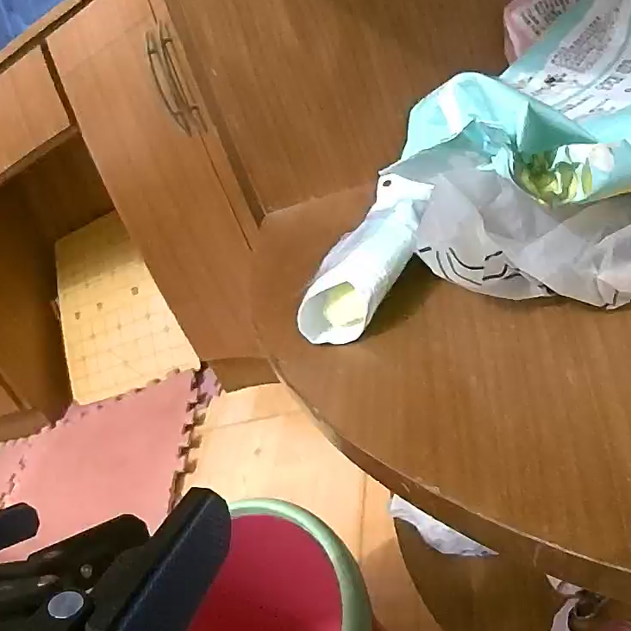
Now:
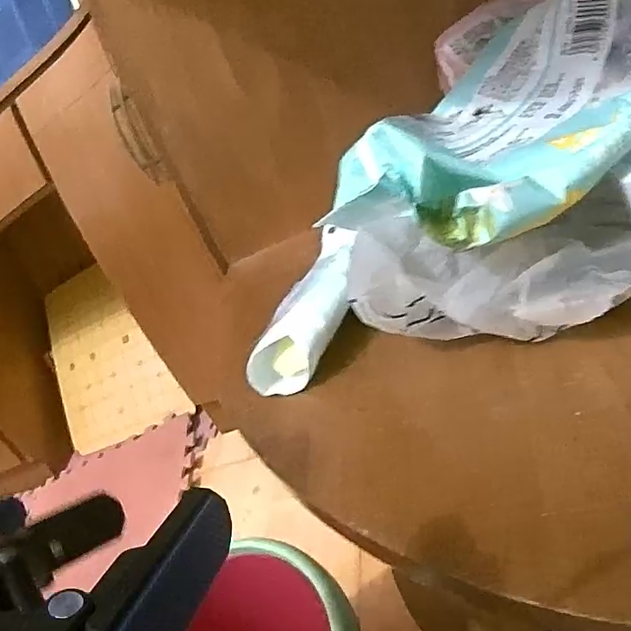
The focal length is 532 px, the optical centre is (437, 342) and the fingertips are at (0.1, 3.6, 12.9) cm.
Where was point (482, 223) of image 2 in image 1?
[578, 180]
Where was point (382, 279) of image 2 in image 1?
[465, 228]
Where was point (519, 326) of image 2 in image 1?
[597, 290]
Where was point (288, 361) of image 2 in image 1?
[342, 309]
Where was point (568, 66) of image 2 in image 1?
out of view
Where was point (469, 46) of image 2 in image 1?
[539, 16]
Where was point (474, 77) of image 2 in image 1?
[545, 47]
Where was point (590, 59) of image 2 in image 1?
out of view
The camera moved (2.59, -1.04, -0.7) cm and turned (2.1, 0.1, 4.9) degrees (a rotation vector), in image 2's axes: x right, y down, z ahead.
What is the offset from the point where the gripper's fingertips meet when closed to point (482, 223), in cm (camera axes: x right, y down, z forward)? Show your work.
Same point in image 1: (578, 180)
Lens distortion: too large to triangulate
Depth ≈ 16.8 cm
Right of the camera = (x − centre x) × depth / focal length = (482 − 437) × 16.8 / 532 = 1.4 cm
Down from the camera = (y − centre y) × depth / focal length = (223 − 342) × 16.8 / 532 = -3.8 cm
From the fingertips = (right, down, depth) − fingertips = (1.4, -3.8, 16.8) − (0.1, 3.6, 12.9) = (1.3, -7.4, 3.9) cm
Between the fingers? no
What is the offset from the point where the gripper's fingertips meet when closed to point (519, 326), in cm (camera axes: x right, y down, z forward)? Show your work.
Same point in image 1: (597, 290)
Lens distortion: too large to triangulate
Depth ≈ 19.8 cm
Right of the camera = (x − centre x) × depth / focal length = (519 − 437) × 19.8 / 532 = 3.1 cm
Down from the camera = (y − centre y) × depth / focal length = (326 − 342) × 19.8 / 532 = -0.6 cm
From the fingertips = (right, down, depth) − fingertips = (3.1, -0.6, 19.8) − (0.1, 3.6, 12.9) = (3.0, -4.2, 6.9) cm
Between the fingers? no
